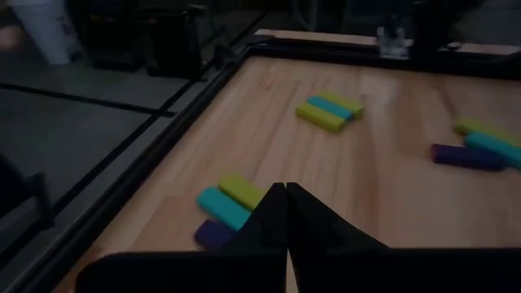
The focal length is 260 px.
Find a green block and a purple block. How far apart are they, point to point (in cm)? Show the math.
Green block: at (313, 114), depth ≈ 40.1 cm
Purple block: at (214, 233), depth ≈ 25.4 cm
Gap across the image ≈ 18.3 cm
Depth gap = 40.1 − 25.4 = 14.7 cm
Straight-line distance = √(gap across the image² + depth gap²) = √(18.3² + 14.7²) = 23.5 cm
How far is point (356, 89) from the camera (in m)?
0.478
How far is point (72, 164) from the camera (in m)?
1.567
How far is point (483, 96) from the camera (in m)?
0.448
